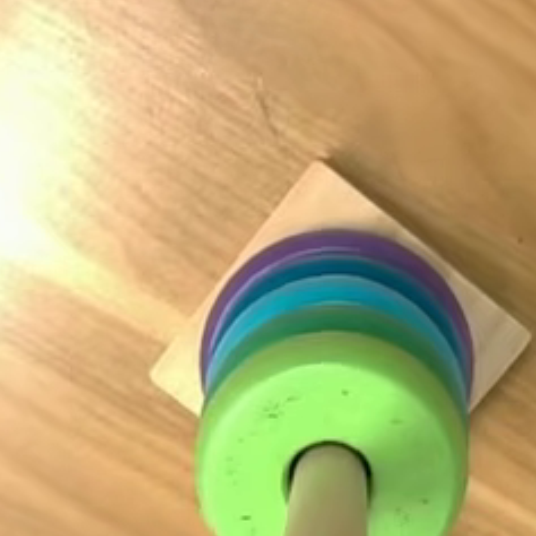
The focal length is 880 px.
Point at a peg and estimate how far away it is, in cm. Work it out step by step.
Pixel: (326, 500)
Opposite edges: (289, 498), (368, 503)
Span in the image = √((368 - 289)² + (503 - 498)²) = 79 px
True span ≈ 1.4 cm
Depth = focal length × true span / span in the image = 880 × 1.4 / 79 = 15.6 cm
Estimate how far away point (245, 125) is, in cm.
26.7
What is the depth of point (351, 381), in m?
0.16
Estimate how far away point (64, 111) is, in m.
0.27
